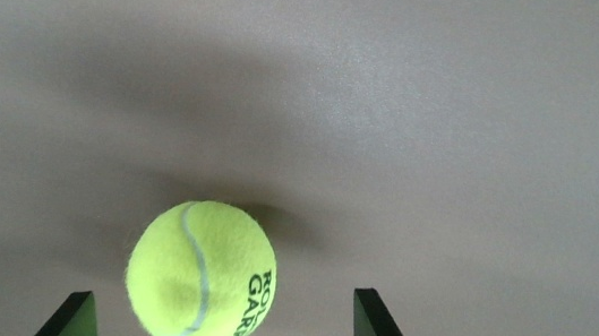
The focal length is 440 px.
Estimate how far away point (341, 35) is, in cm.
21.4
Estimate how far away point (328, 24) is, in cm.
21.3
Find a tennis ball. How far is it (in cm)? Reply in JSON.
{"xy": [202, 264], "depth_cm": 17.5}
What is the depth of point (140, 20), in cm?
21.5
